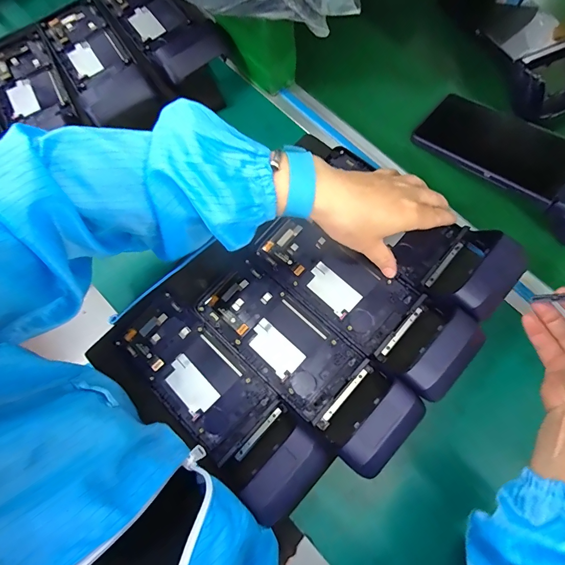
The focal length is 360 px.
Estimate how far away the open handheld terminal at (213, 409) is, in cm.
32.5
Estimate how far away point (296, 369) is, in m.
0.30
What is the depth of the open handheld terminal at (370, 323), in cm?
33.6
